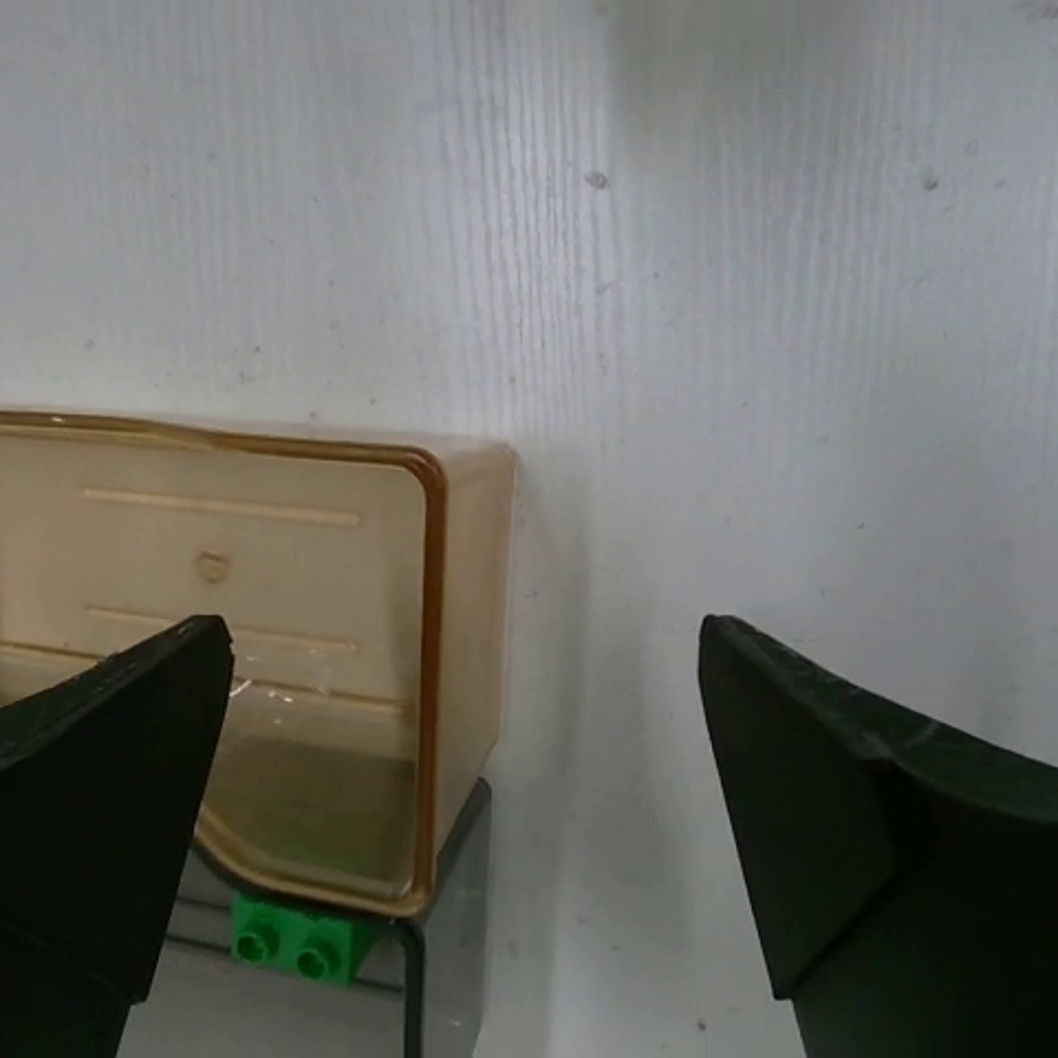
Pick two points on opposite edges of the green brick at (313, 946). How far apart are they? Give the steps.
Real size ≈ 3.2 cm
Edge pixels: (234, 926), (364, 959)
Size in pixels = √((364 - 234)² + (959 - 926)²) = 134 px
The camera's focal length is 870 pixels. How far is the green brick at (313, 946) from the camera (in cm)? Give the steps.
Depth = focal length · real size / size in pixels = 870 · 3.2 / 134 = 20.8 cm
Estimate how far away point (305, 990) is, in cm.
22.8
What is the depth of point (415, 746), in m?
0.210
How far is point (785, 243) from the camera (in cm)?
17.0
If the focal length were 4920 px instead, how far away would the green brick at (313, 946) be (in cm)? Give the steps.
Depth = focal length · real size / size in pixels = 4920 · 3.2 / 134 = 117.5 cm
